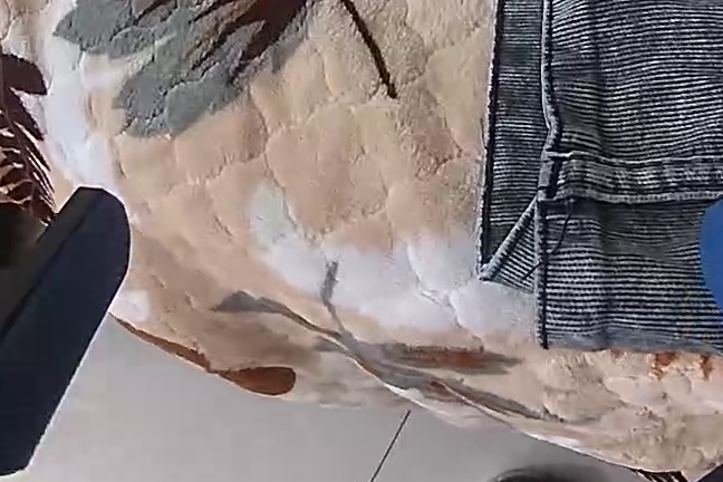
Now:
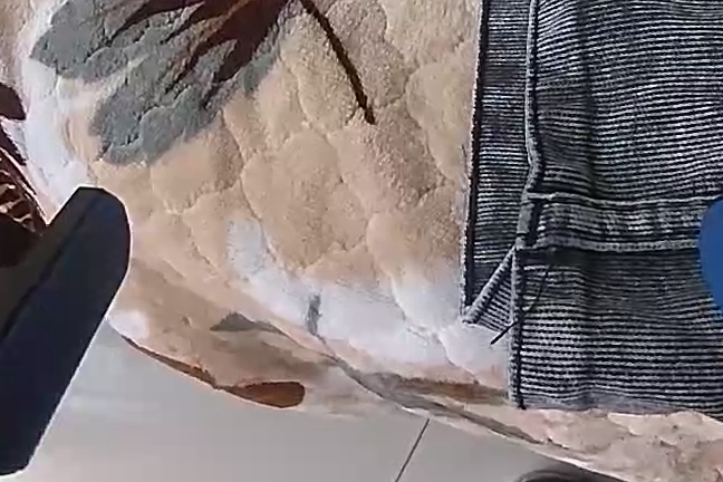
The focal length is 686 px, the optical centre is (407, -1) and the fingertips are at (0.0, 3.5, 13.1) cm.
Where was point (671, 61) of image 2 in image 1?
[672, 41]
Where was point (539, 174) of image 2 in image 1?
[557, 136]
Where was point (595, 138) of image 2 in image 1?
[604, 108]
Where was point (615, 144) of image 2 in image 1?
[622, 113]
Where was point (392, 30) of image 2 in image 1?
[412, 15]
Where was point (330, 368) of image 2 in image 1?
[324, 353]
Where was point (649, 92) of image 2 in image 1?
[653, 67]
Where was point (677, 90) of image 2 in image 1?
[677, 66]
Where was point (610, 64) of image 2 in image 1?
[618, 43]
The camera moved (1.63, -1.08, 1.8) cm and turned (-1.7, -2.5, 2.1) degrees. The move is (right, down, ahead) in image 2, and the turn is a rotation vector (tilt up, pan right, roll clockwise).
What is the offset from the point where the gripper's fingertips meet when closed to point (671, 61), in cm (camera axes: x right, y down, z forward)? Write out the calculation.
Same point in image 1: (672, 41)
Lens distortion: large, but it has little effect on this depth
With the camera's turn undone = (672, 41) rotated by (1.7, 2.5, -2.1) degrees = (708, 11)
Disparity in y = 11 − 61 = -50 px
Pixels from centre = 11 − (-1) = 12 px
Depth = (focal length × move down − pixels from centre × move ahead) / disparity = (686 × (-1.08) − 12 × 1.8) / (-50) = (-740.88 − 21.6) / (-50) = -762.48 / (-50) = 15.2 cm
Right of the camera ≈ 6.2 cm
Down from the camera ≈ 1.5 cm
From the fingertips = (right, down, depth) − fingertips = (6.2, 1.5, 15.2) − (0.0, 3.5, 13.1) = (6.2, -2.0, 2.1) cm
Between the fingers? no
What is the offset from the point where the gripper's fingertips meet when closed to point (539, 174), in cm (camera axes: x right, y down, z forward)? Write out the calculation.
Same point in image 1: (557, 136)
Lens distortion: small
With the camera's turn undone = (557, 136) rotated by (1.7, 2.5, -2.1) degrees = (592, 110)
Disparity in y = 110 − 174 = -64 px
Pixels from centre = 110 − (-1) = 111 px
Depth = (focal length × move down − pixels from centre × move ahead) / disparity = (686 × (-1.08) − 111 × 1.8) / (-64) = (-740.88 − 199.8) / (-64) = -940.68 / (-64) = 14.7 cm
Right of the camera ≈ 2.9 cm
Down from the camera ≈ 3.9 cm
From the fingertips = (right, down, depth) − fingertips = (2.9, 3.9, 14.7) − (0.0, 3.5, 13.1) = (2.9, 0.4, 1.6) cm
Between the fingers? maybe
